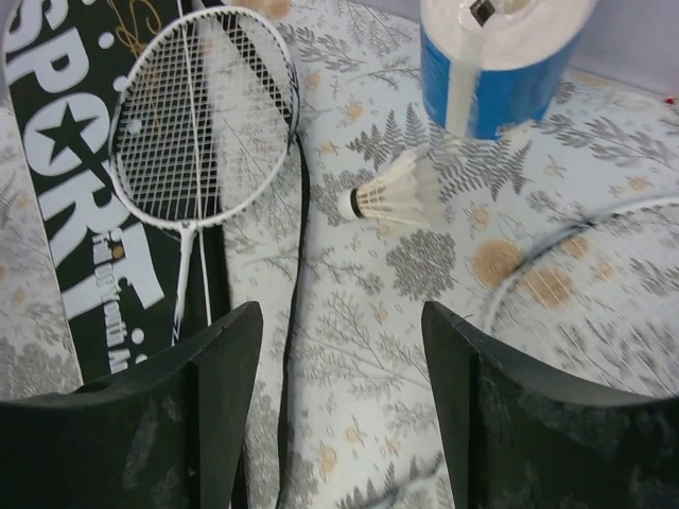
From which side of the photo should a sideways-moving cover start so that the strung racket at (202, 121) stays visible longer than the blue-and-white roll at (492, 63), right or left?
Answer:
right
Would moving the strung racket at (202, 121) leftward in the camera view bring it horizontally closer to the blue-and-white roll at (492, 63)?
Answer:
no
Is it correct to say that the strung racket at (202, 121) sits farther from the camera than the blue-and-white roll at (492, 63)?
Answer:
yes
